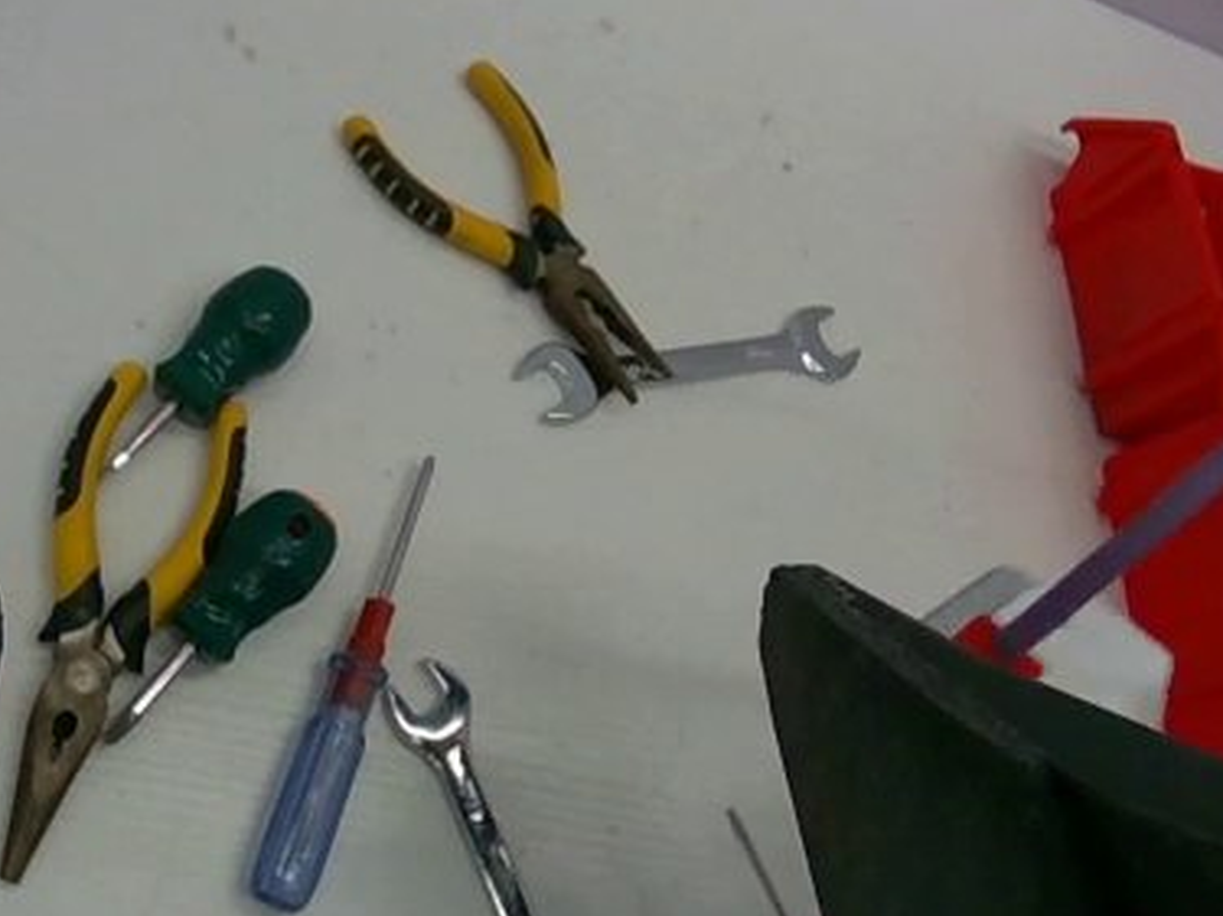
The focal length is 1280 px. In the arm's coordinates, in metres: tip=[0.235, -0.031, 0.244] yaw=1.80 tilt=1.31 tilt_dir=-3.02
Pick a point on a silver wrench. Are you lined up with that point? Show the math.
Silver wrench: pixel (500, 885)
Going straight down, the gripper lands at: (84, 830)
Offset right in the picture ≈ 0.133 m
Offset up in the picture ≈ -0.012 m
Picture right, in the arm's axes = (cos(yaw), sin(yaw)) = (cos(1.80), sin(1.80)) = (-0.227, 0.974)
Picture up, in the arm's axes = (-sin(yaw), cos(yaw)) = (-0.974, -0.227)
Move = offset right · picture right + offset up · picture up = 0.133 · (-0.227, 0.974) + (-0.012) · (-0.974, -0.227) = (-0.019, 0.132) m
Target = tip + move = (0.235, -0.031) + (-0.019, 0.132) = (0.216, 0.101) m
Length of the move = √((-0.019)² + 0.132²) = 0.133 m
Lined up (within 0.02 m)? 0.133 ≥ 0.02, so no
